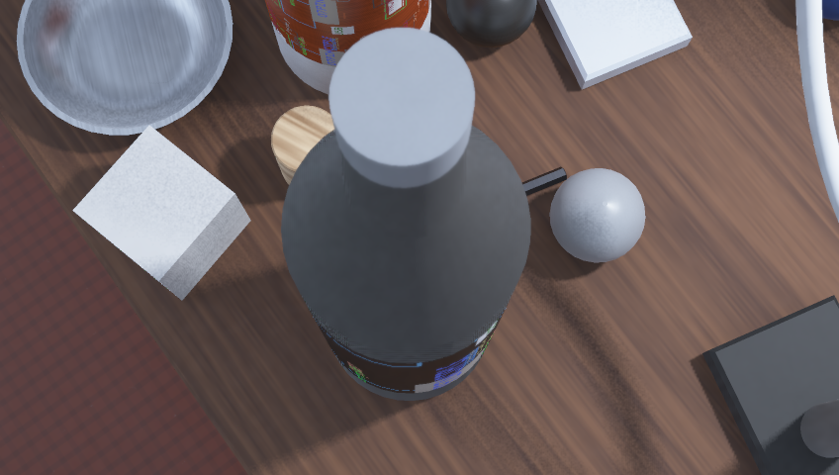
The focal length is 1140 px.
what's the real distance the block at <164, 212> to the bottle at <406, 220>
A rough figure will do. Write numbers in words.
Twenty-four centimetres

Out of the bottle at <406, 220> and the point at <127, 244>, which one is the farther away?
The point at <127, 244>

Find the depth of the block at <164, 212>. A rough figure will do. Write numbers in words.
Forty-nine centimetres

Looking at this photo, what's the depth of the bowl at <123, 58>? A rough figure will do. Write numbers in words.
Fifty-five centimetres

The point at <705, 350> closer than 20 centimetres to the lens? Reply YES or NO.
NO

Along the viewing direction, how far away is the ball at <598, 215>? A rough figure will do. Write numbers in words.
Fifty centimetres

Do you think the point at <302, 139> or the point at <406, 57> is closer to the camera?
The point at <406, 57>

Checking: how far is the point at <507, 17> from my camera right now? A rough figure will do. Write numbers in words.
Fifty-two centimetres

